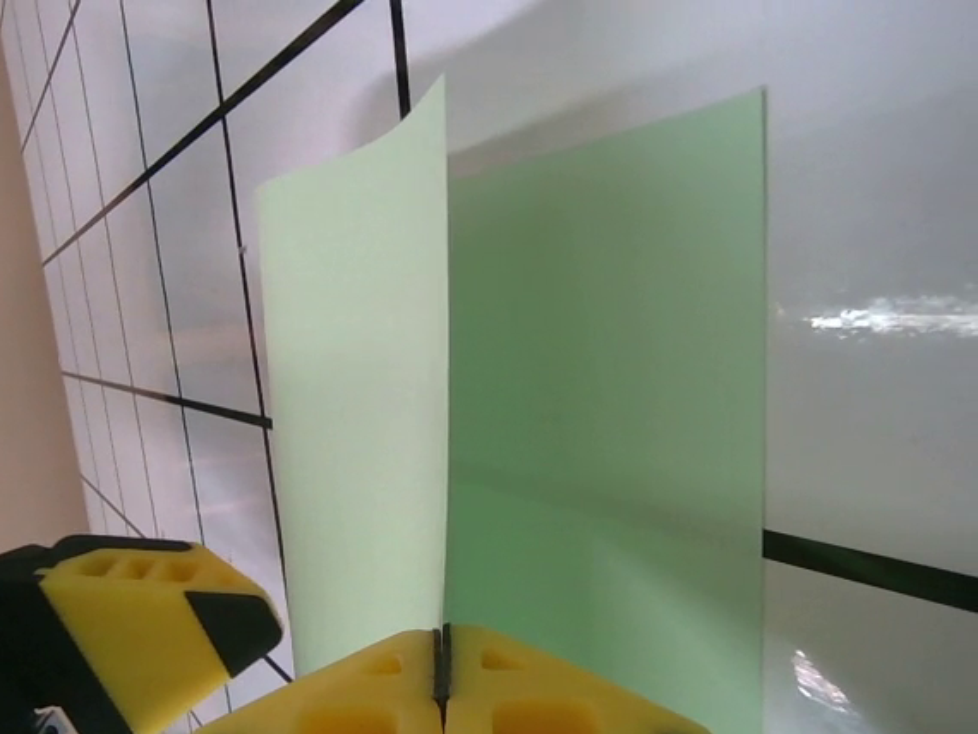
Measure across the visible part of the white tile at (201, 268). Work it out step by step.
Physical span ≈ 9.4 cm
Edge pixels: (186, 152), (219, 403)
Span in the image = √((219 − 186)² + (403 − 152)²) = 253 px
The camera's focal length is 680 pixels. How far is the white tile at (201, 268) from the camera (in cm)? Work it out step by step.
Distance = focal length × physical span ÷ span in the image = 680 × 9.4 ÷ 253 = 25.3 cm
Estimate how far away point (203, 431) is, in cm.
28.8
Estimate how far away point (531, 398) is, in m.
0.120
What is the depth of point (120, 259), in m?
0.362
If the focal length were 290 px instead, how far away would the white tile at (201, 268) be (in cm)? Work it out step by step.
Distance = focal length × physical span ÷ span in the image = 290 × 9.4 ÷ 253 = 10.8 cm
